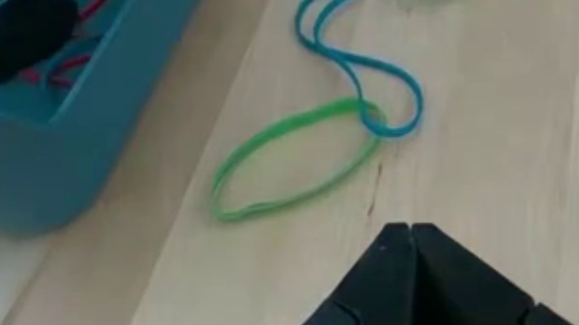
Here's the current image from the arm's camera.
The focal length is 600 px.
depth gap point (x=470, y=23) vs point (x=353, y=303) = 181 mm
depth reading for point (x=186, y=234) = 234 mm
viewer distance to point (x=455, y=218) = 210 mm
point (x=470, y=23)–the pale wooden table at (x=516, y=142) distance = 64 mm
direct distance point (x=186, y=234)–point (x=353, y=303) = 168 mm
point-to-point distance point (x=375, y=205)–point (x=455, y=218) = 29 mm
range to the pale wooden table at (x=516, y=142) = 219 mm
